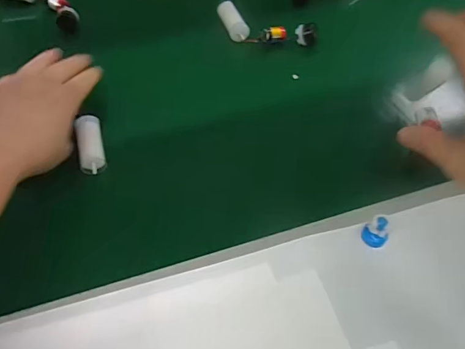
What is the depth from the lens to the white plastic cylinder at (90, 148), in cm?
37.1
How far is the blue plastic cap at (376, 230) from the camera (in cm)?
31.7
